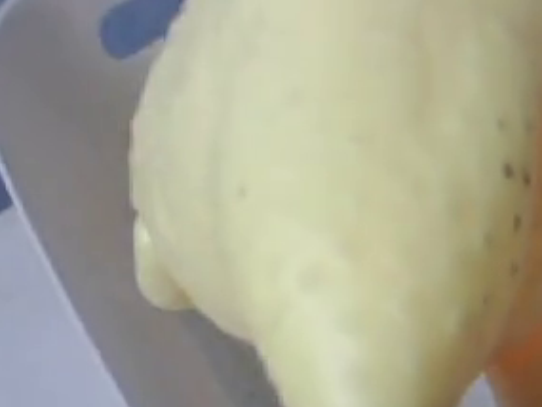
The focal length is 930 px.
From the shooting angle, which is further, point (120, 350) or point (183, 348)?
point (183, 348)

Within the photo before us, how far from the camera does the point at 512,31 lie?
0.10 m

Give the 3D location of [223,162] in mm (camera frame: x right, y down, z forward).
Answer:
(-5, -4, 104)

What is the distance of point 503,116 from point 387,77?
0.52 inches

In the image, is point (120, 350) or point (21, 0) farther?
point (21, 0)

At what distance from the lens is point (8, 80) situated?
345 millimetres

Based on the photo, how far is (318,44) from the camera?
102mm

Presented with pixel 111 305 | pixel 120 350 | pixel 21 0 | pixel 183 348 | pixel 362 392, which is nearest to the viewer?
pixel 362 392

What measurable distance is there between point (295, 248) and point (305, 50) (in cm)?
2.2

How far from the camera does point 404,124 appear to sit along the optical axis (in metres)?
0.10

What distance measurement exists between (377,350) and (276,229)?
0.02 meters

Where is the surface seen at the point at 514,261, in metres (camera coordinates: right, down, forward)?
(0.026, 0.006, 0.099)

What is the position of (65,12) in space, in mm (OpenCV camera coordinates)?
(-75, -70, 359)

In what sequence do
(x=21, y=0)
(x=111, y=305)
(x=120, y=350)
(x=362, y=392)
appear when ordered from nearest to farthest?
1. (x=362, y=392)
2. (x=120, y=350)
3. (x=111, y=305)
4. (x=21, y=0)

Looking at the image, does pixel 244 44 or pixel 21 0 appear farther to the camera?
pixel 21 0

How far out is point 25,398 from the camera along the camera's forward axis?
42.5 centimetres

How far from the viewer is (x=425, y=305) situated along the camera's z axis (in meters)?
0.09

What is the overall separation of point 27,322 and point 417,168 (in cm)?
37.9

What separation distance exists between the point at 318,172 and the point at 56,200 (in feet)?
0.80

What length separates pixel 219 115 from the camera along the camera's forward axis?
10.8 cm

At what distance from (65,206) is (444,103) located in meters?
0.25

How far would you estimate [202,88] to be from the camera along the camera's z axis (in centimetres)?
11.2

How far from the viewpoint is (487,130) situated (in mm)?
97
